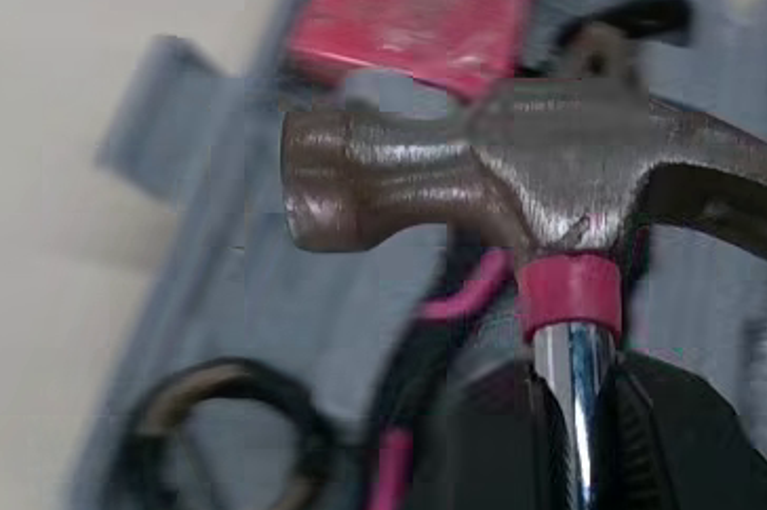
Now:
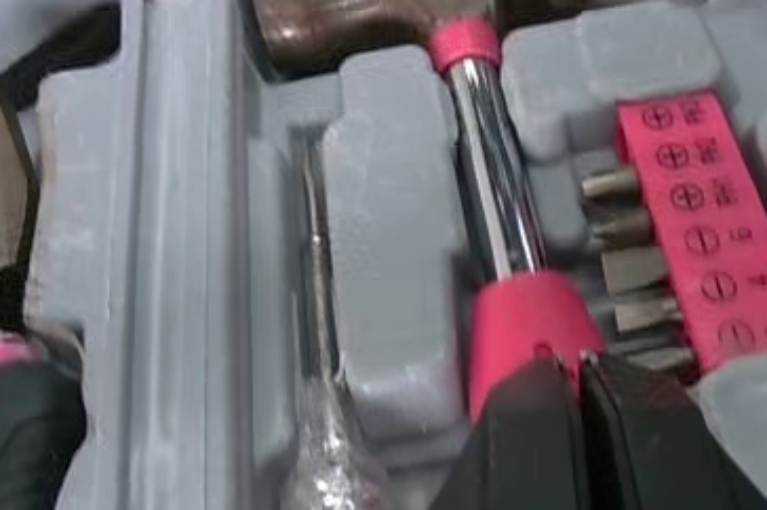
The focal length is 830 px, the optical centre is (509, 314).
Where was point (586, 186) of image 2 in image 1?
out of view
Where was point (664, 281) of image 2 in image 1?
out of view
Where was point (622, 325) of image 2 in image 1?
out of view
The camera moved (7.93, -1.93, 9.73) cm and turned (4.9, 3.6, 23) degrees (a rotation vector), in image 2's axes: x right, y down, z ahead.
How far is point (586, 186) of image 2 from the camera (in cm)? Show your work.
Match in image 1: out of view, so can't triangulate
Depth by eye ≈ 12.8 cm
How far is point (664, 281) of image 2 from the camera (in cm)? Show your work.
Match in image 1: out of view, so can't triangulate
Depth by eye ≈ 11.9 cm
